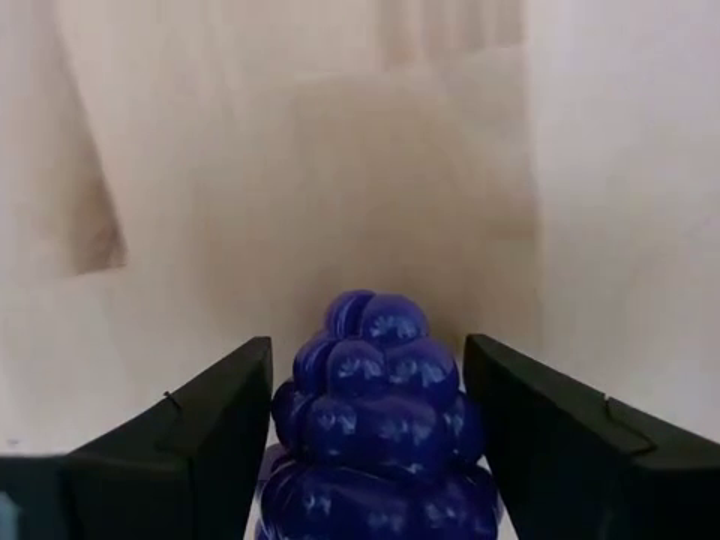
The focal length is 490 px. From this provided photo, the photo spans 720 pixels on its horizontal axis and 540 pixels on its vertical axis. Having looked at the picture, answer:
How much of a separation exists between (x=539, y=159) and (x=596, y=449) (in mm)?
61

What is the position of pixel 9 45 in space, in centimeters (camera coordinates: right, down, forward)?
(-8.0, -5.1, 10.3)

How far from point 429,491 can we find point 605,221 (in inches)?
2.62

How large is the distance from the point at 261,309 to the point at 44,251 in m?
0.058

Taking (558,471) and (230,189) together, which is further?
(230,189)

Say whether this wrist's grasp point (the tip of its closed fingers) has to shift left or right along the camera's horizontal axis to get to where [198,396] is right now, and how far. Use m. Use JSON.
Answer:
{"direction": "left", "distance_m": 0.026}

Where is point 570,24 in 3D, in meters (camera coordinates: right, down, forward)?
(0.040, -0.047, 0.096)

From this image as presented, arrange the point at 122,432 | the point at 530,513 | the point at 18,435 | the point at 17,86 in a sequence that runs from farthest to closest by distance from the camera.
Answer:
the point at 18,435 → the point at 17,86 → the point at 530,513 → the point at 122,432

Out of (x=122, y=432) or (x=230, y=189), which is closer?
(x=122, y=432)

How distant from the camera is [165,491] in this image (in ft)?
0.162

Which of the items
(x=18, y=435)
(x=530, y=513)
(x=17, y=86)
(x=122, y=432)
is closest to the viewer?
(x=122, y=432)

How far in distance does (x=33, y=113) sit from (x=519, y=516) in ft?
0.433

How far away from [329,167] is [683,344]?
88mm

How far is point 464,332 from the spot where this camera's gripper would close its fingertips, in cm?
2.4

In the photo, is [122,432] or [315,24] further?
[315,24]

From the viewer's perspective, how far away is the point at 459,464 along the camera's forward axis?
89 millimetres

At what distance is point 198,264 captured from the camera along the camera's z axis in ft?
0.378

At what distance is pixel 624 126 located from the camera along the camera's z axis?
0.101 metres

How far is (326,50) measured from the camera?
100 millimetres

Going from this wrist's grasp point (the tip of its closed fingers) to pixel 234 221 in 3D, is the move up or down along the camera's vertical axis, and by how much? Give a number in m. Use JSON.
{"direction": "up", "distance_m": 0.031}

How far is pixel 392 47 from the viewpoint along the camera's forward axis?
0.099 m

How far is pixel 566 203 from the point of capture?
0.348 ft

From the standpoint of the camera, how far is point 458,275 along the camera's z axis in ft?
0.368

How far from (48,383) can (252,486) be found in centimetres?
8.1

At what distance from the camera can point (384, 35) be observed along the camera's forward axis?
0.324ft

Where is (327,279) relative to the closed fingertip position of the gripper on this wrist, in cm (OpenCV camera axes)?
(-0.9, -1.7, 0.5)

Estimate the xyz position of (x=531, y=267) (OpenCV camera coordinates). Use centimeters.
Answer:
(3.8, -0.1, 11.0)
